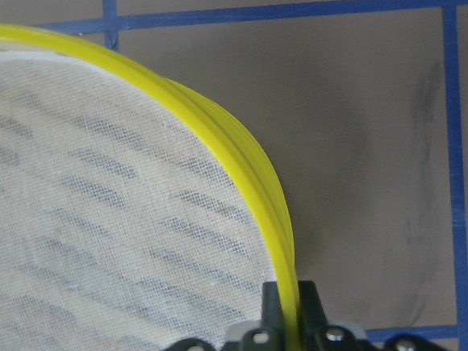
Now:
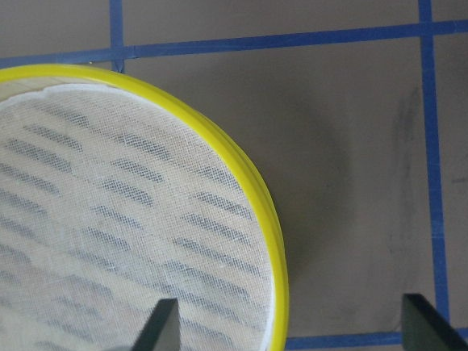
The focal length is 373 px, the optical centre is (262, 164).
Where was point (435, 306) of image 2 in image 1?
[454, 299]
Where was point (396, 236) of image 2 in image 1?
[414, 225]
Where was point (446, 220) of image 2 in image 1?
out of view
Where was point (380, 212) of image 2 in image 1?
[397, 198]
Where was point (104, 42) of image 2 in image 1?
[96, 11]
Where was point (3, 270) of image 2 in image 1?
out of view
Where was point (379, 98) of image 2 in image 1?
[397, 74]
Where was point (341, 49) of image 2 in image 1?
[356, 20]
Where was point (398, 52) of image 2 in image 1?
[418, 24]
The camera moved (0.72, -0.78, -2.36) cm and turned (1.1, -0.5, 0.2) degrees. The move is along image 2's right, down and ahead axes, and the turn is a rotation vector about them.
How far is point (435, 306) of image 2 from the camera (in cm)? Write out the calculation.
In image 1: (454, 299)
Lens distortion: small
Without the rotation = (454, 299) rotated by (-1.1, 0.5, -0.2) degrees = (460, 307)
Parallax in x = 460 - 435 = 25 px
Pixels from centre = 460 - 262 = 198 px
Depth = (focal length * move right - pixels from centre * move ahead) / parallax = (373 * 0.72 - 198 * (-2.36)) / 25 = (268.56 - (-467.28)) / 25 = 735.84 / 25 = 29.4 cm
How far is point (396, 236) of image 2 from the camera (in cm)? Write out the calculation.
In image 1: (414, 225)
Lens distortion: small
Without the rotation = (414, 225) rotated by (-1.1, 0.5, -0.2) degrees = (419, 232)
Parallax in x = 419 - 396 = 23 px
Pixels from centre = 419 - 262 = 157 px
Depth = (focal length * move right - pixels from centre * move ahead) / parallax = (373 * 0.72 - 157 * (-2.36)) / 23 = (268.56 - (-370.52)) / 23 = 639.08 / 23 = 27.8 cm
